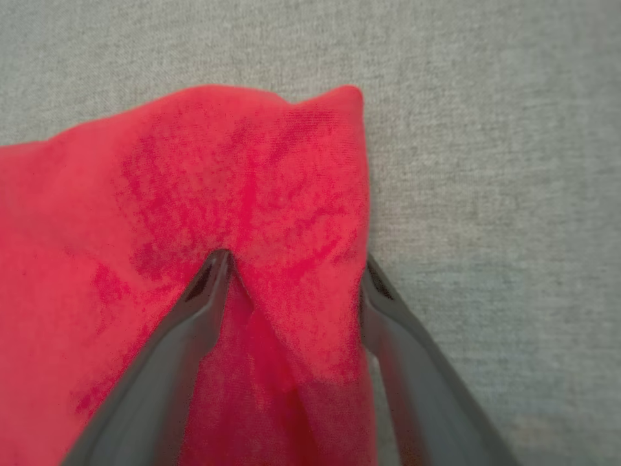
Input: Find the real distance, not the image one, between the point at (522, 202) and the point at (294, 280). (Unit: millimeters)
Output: Approximately 66 millimeters.
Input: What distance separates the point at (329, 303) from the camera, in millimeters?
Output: Approximately 91 millimeters.
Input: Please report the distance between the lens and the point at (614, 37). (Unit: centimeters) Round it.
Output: Approximately 9 centimeters.
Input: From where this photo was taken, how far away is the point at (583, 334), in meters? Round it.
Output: Approximately 0.09 meters.
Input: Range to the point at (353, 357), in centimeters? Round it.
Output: Approximately 9 centimeters.
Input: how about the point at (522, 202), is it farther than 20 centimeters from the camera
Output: No.
